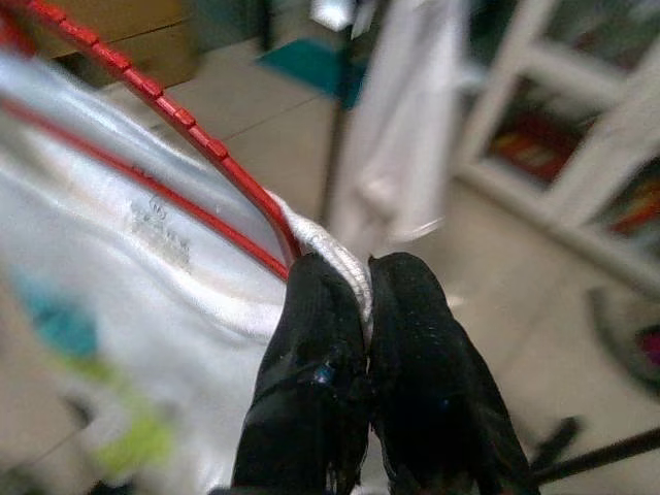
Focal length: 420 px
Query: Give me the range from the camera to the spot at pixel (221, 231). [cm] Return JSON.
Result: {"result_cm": 11.8}
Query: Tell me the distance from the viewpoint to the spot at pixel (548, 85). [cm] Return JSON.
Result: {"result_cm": 102.9}
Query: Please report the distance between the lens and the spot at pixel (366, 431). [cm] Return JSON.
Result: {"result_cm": 6.5}
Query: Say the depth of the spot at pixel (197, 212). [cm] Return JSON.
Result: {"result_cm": 12.1}
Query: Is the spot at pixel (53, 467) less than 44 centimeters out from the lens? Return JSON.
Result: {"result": false}
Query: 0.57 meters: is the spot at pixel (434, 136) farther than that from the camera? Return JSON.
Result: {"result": false}
